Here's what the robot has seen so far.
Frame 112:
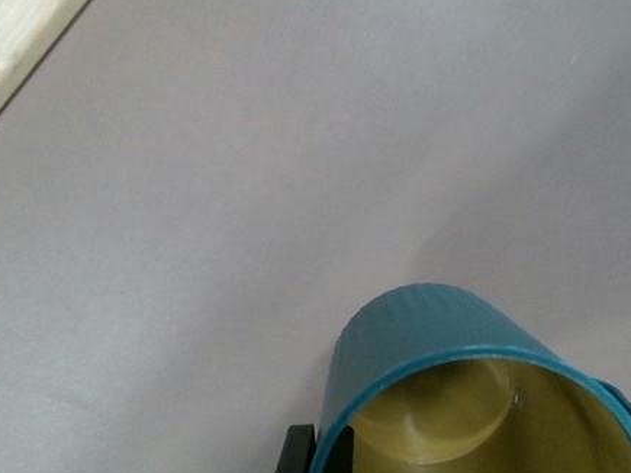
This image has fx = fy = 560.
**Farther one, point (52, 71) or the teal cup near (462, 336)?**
point (52, 71)

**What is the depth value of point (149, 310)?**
0.293 m

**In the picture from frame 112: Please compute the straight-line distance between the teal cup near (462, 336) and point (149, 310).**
0.202 m

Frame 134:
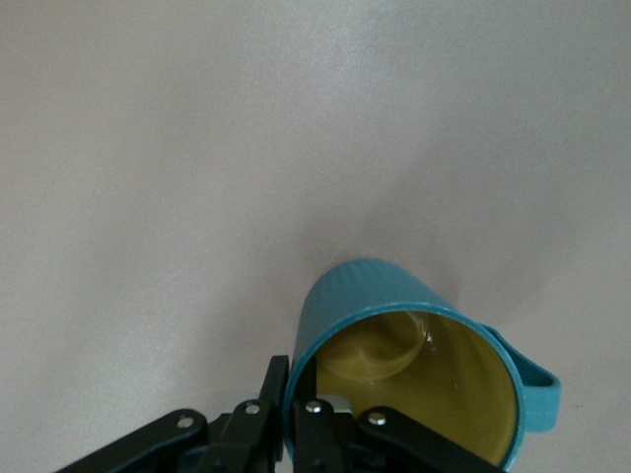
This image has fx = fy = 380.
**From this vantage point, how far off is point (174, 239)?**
0.217 m

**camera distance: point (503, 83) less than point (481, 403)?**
no

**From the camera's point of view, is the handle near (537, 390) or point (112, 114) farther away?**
point (112, 114)

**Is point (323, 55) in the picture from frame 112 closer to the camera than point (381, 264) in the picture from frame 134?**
no

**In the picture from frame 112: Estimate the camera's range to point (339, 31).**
0.268 m

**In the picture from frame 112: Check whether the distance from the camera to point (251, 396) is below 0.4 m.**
yes

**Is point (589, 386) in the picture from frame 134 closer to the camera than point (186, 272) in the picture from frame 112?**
yes

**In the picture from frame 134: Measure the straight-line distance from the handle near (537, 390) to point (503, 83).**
0.151 m

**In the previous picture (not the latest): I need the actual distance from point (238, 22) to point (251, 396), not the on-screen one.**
0.187 m

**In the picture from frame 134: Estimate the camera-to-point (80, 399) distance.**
0.237 m

